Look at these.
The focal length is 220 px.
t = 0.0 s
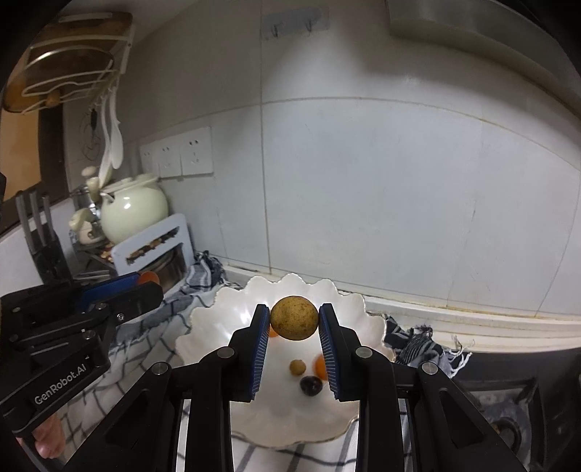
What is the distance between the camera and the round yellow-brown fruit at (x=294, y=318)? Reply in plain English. It's 0.113 m away.
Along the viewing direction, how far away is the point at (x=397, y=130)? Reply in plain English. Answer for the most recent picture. Close to 0.245 m.
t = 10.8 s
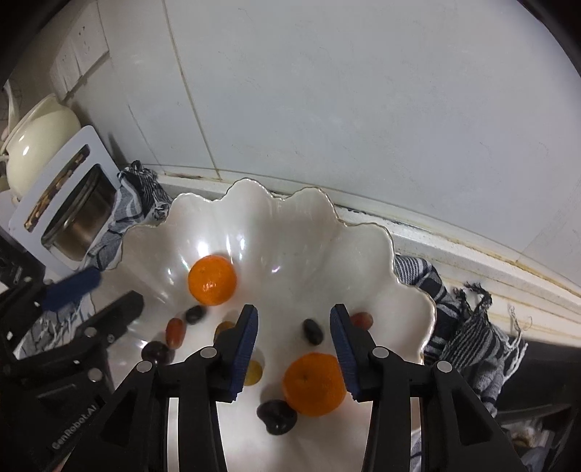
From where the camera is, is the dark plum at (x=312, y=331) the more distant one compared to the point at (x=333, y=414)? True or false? true
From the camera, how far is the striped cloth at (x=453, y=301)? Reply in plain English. Looks like 0.167 m.
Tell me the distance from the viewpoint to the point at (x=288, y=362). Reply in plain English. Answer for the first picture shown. The point at (x=288, y=362) sits about 0.298 m away.
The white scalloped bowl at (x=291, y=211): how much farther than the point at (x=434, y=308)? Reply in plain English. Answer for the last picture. 0.071 m behind.
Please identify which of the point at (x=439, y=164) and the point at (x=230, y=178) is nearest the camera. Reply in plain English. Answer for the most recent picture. The point at (x=439, y=164).
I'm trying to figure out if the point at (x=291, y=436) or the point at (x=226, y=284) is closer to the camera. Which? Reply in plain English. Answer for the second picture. Closer: the point at (x=291, y=436)
